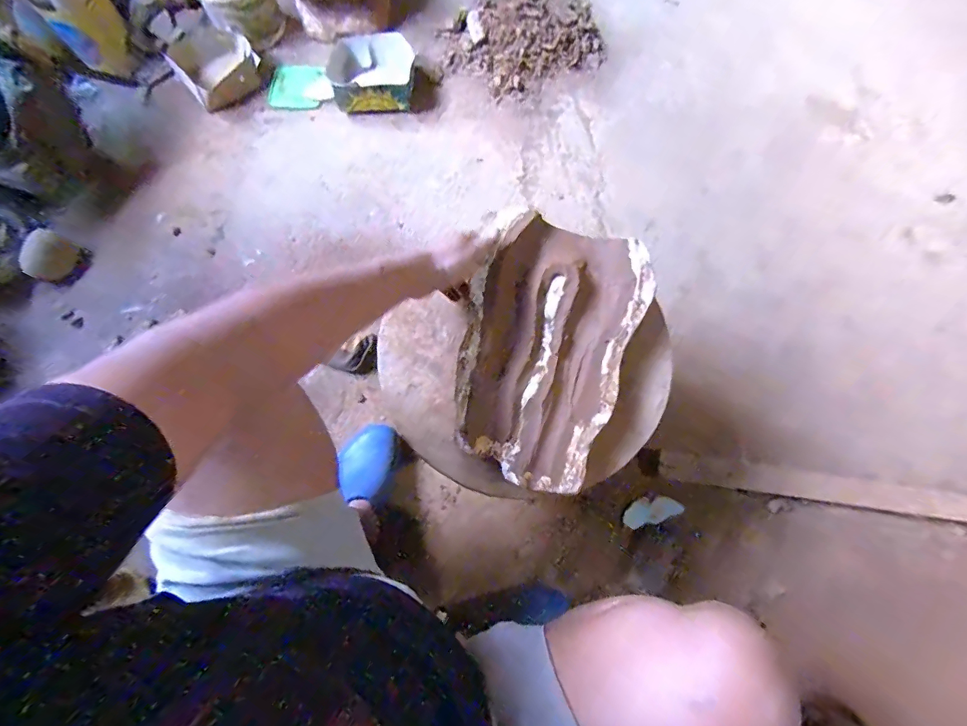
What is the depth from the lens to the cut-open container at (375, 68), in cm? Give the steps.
Opposite edges: (325, 72), (413, 72)
Real span across the view: about 22.8 cm
Span in the image = 413 - 325 = 88 px
Focal length: about 430 px
Distance = focal length * real span / span in the image = 430 * 22.8 / 88 = 111.4 cm
